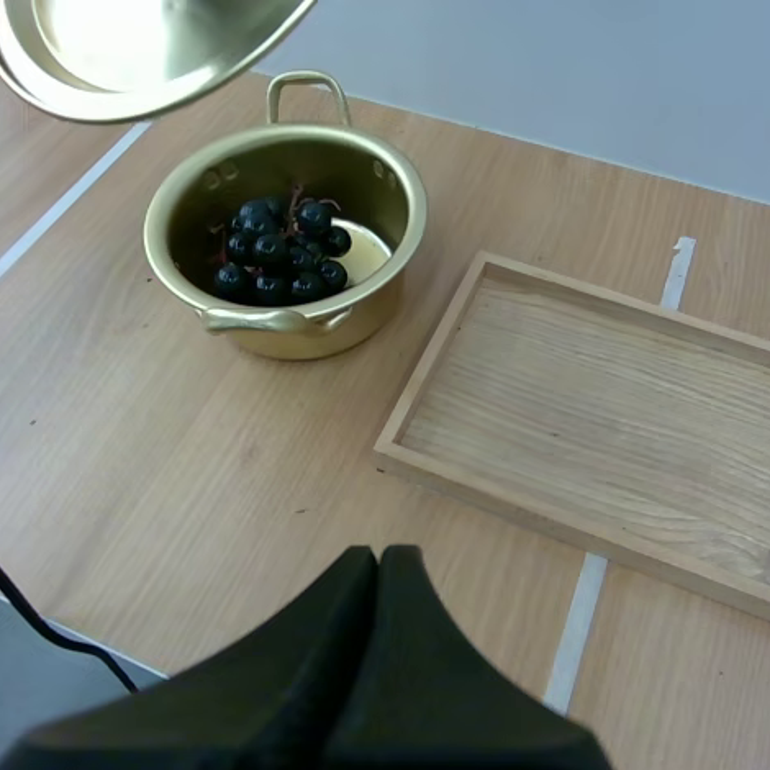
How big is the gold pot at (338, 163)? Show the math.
Real span ≈ 16.2 cm
Opposite edges: (213, 143), (380, 325)
Span in the image = √((380 − 213)² + (325 − 143)²) = 247 px
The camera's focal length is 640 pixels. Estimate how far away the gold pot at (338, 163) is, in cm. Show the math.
Depth = focal length × real span ÷ span in the image = 640 × 16.2 ÷ 247 = 42.0 cm
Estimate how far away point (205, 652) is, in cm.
31.8
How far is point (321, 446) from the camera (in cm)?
37.8
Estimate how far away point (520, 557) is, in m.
0.34
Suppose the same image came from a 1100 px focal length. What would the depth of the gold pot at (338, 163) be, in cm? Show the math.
Depth = focal length × real span ÷ span in the image = 1100 × 16.2 ÷ 247 = 72.1 cm
